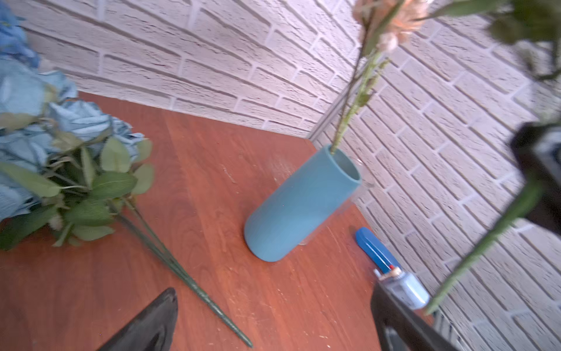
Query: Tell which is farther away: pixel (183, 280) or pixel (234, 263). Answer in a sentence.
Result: Pixel (234, 263) is the more distant one.
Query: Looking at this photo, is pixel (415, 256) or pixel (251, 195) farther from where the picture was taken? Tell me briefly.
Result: Pixel (415, 256).
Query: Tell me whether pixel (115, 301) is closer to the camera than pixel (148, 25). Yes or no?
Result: yes
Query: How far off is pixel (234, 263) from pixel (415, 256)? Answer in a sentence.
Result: My estimate is 651mm.
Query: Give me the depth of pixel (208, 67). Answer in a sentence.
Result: That's 472mm.
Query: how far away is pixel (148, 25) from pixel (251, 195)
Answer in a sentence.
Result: The distance is about 359mm.
